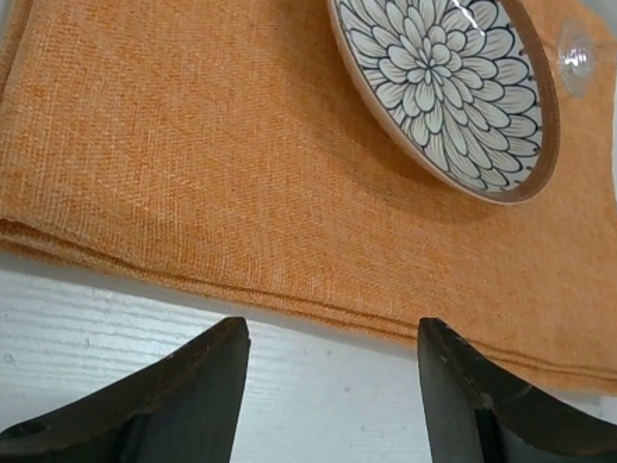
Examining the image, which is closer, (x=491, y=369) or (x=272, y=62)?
(x=491, y=369)

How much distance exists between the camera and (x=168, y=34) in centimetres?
24.9

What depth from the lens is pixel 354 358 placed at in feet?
0.879

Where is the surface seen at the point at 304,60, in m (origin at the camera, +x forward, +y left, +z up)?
(0.297, 0.002, 0.090)

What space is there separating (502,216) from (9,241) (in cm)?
27.9

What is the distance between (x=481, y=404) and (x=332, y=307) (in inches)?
6.42

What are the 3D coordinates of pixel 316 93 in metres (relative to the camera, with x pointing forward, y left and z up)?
(0.296, -0.005, 0.073)

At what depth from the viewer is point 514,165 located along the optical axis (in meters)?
0.353

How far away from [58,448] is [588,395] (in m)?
0.405

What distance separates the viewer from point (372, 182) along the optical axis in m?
0.299

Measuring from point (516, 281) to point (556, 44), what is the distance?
259 millimetres

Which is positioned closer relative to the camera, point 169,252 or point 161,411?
point 161,411

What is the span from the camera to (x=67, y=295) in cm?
20.4

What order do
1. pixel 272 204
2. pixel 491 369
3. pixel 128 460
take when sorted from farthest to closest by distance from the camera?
pixel 272 204 → pixel 491 369 → pixel 128 460

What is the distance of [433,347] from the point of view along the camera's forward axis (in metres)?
0.123

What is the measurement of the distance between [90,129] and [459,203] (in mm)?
213

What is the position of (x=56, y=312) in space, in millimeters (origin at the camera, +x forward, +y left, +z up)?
(201, 89, -29)

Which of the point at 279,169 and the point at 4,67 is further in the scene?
the point at 279,169

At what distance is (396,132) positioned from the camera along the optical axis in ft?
0.892

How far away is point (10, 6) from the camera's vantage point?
22.6 cm

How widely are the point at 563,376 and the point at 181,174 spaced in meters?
0.274

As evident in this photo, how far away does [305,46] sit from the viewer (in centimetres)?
30.1

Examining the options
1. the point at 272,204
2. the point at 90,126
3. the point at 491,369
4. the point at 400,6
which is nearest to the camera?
the point at 491,369
